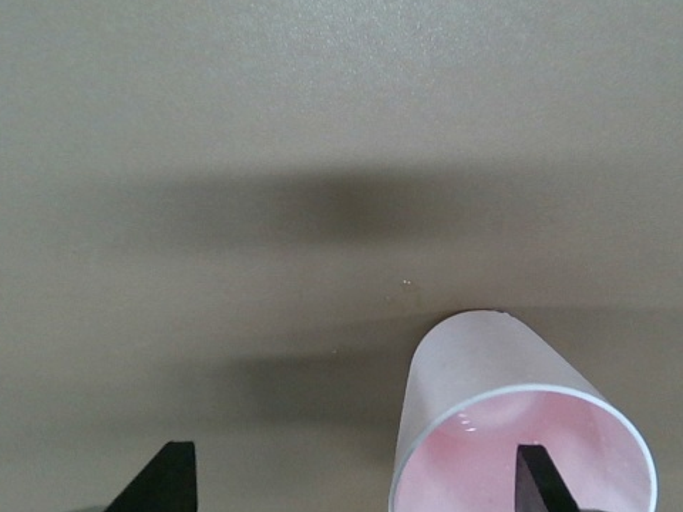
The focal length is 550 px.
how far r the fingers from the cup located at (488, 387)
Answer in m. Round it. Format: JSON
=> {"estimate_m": 0.05}
